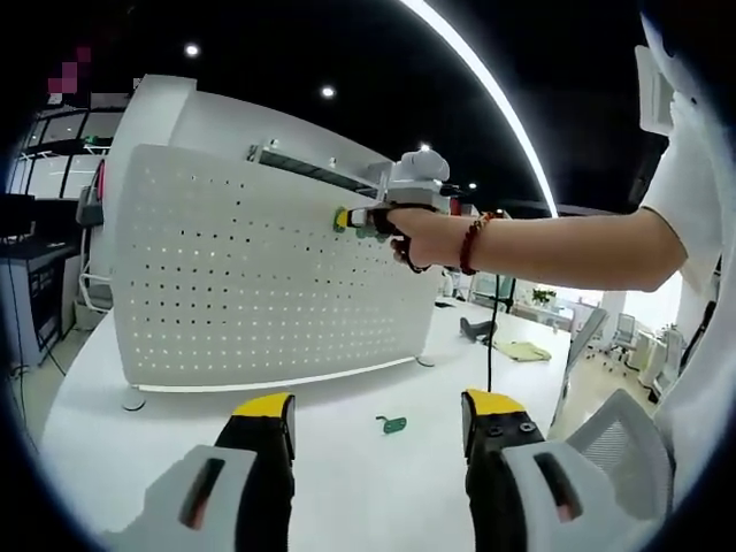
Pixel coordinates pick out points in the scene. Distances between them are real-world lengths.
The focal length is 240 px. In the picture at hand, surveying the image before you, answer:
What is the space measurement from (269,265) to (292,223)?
7.4 centimetres

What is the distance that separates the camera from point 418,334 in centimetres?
64.3

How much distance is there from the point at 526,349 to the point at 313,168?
2434 millimetres

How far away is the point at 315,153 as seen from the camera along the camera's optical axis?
2.729 metres

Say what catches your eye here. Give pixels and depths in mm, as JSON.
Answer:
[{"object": "white table", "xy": [345, 460], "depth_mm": 257}]

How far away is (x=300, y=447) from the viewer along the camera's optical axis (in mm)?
262

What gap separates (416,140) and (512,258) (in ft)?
12.534

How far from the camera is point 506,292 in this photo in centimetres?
200.5

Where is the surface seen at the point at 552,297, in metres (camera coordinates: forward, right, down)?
(3.178, 2.902, 0.257)

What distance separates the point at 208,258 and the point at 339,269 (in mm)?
229

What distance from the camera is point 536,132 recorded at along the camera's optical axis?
85.81 inches

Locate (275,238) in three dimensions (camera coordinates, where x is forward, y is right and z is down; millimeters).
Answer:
(348, -151, -66)

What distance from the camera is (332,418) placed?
34.8 cm

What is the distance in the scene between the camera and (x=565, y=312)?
3.102m

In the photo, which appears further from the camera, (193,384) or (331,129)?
(331,129)

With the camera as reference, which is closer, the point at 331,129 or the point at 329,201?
the point at 329,201

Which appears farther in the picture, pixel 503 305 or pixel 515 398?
pixel 503 305

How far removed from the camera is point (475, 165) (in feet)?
11.960
